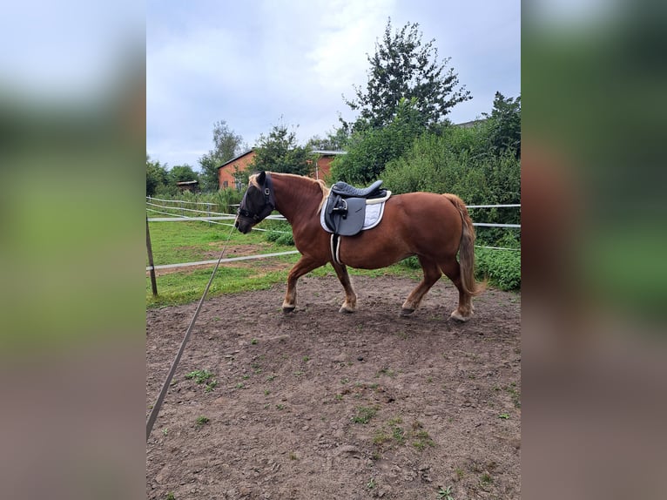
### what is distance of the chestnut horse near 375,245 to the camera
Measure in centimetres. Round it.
The depth is 412 centimetres.

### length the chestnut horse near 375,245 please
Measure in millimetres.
It comes to about 2464 millimetres.

